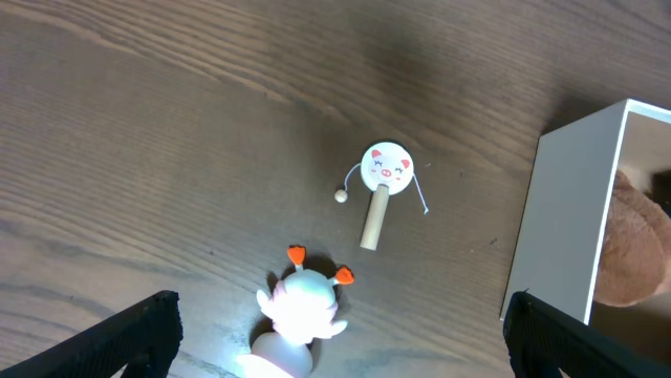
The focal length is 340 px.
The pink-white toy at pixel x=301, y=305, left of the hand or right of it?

left

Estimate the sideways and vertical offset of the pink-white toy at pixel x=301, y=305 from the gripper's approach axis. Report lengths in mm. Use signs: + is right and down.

[-29, 128]

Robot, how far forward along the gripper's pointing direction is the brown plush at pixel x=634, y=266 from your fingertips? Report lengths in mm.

133

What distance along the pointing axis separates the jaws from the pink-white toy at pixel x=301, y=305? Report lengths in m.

0.130

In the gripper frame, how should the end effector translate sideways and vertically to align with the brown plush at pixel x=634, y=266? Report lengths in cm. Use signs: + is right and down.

[22.5, 9.2]

